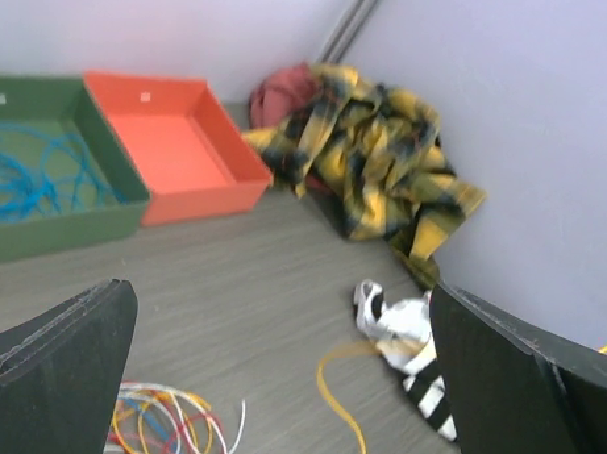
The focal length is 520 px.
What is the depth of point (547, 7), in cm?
66.1
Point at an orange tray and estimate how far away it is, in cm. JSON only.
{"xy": [200, 171], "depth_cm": 70.6}
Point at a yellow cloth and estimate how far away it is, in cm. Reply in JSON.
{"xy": [366, 136], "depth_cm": 72.5}
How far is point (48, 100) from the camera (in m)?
0.600
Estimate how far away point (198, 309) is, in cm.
55.3
